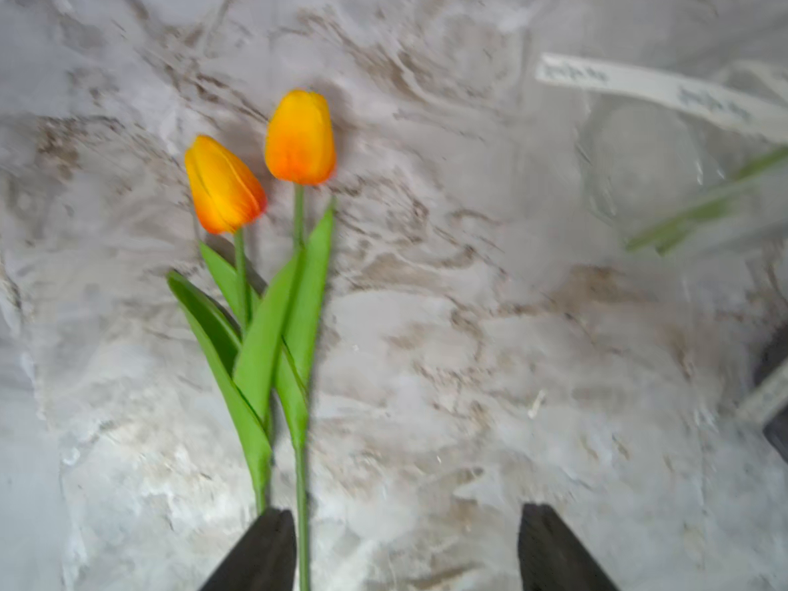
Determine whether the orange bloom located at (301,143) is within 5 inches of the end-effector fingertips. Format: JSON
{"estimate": false}

